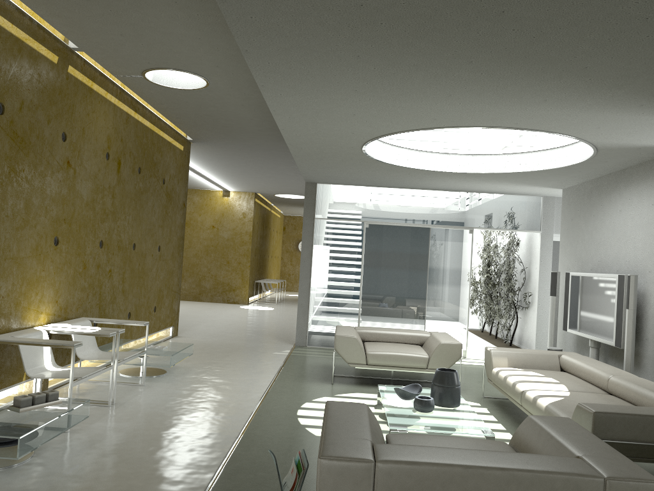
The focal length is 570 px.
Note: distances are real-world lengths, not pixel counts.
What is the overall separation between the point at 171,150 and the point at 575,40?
675cm

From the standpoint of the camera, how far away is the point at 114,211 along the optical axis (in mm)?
6695

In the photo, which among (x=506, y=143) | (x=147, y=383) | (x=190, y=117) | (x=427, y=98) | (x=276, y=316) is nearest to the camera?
(x=427, y=98)

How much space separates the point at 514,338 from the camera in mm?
10319

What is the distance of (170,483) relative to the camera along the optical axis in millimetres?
3480

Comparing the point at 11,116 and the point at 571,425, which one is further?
the point at 11,116

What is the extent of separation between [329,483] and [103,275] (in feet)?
15.9

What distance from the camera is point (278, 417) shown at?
5047mm

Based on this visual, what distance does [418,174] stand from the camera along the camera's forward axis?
7.87 meters

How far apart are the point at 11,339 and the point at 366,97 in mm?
3309

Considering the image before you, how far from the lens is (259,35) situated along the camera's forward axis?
3289mm

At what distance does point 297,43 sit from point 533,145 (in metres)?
4.41

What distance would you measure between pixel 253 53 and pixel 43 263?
301 centimetres

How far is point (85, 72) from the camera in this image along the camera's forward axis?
5.79m

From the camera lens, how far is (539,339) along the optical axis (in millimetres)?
9196

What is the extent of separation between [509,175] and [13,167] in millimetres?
5765

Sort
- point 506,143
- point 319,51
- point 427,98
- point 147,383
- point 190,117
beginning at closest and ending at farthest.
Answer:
point 319,51 → point 427,98 → point 147,383 → point 506,143 → point 190,117

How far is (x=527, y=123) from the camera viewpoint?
486cm

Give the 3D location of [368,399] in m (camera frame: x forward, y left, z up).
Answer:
(5.95, -0.44, -1.61)

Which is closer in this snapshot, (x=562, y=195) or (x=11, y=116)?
(x=11, y=116)

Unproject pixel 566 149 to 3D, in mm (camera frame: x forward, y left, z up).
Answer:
(6592, -2784, 1111)

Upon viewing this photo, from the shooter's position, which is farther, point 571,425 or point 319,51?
point 319,51

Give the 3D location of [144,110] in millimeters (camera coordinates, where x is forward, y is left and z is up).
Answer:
(7477, 2407, 1783)
